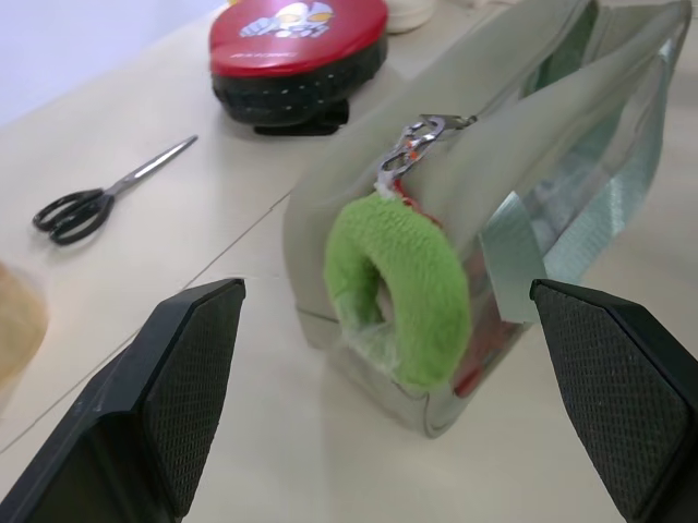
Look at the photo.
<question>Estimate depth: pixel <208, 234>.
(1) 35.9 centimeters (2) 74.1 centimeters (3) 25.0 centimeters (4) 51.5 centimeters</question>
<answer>(1)</answer>
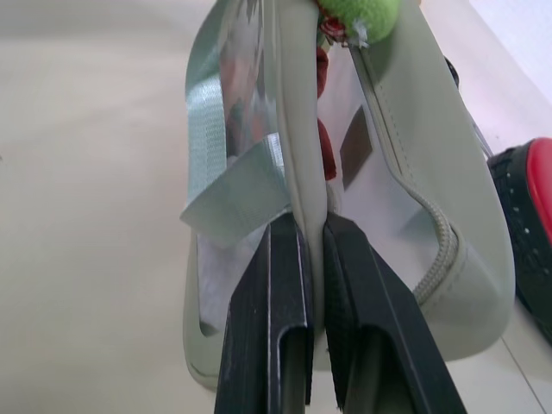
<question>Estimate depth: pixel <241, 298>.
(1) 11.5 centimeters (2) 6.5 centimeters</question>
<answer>(2)</answer>
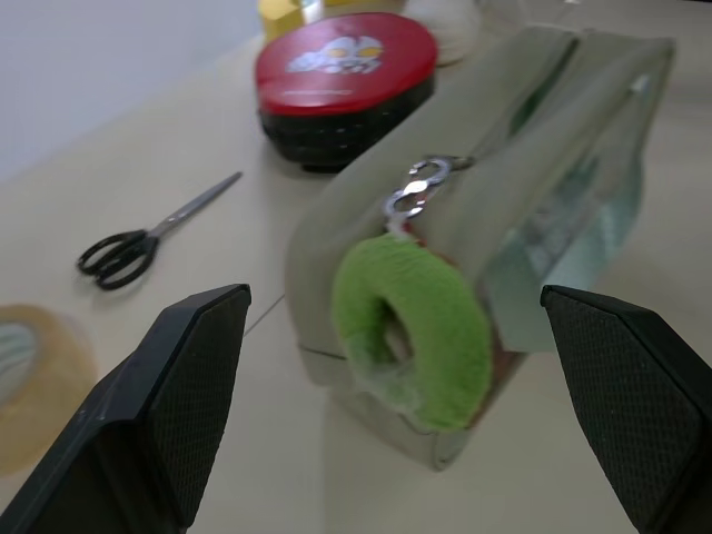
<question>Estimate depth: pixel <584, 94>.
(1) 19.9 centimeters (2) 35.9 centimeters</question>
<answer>(1)</answer>
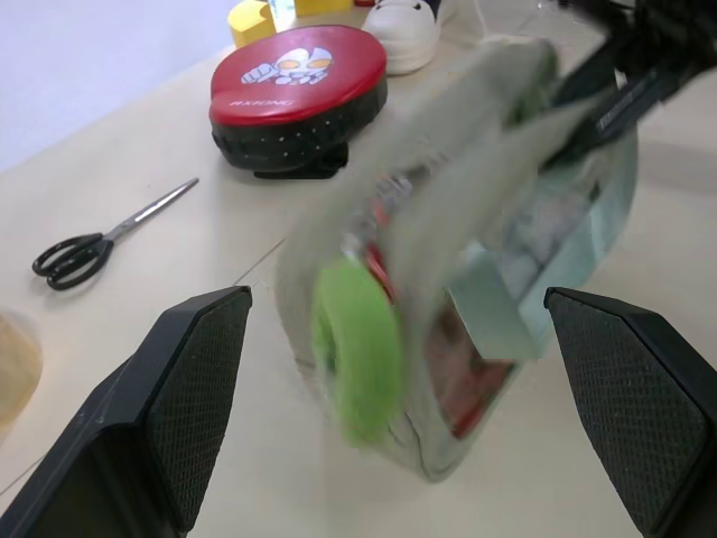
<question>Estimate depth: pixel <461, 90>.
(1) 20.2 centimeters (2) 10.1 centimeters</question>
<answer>(1)</answer>
